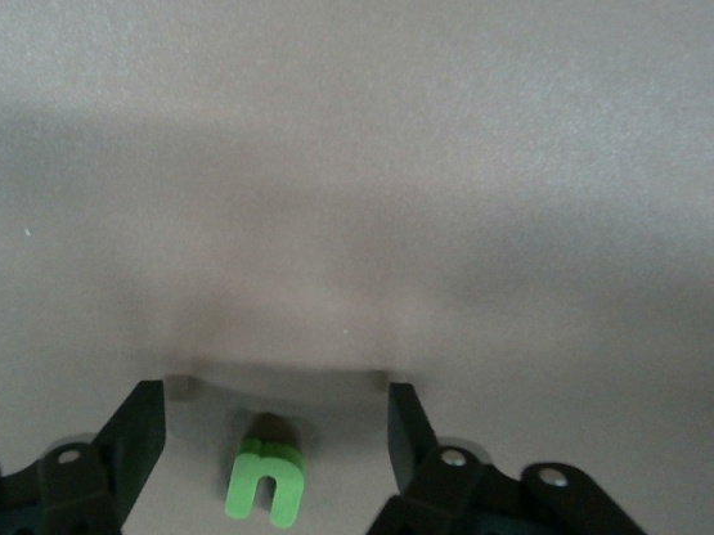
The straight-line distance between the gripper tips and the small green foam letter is 0.016 meters.
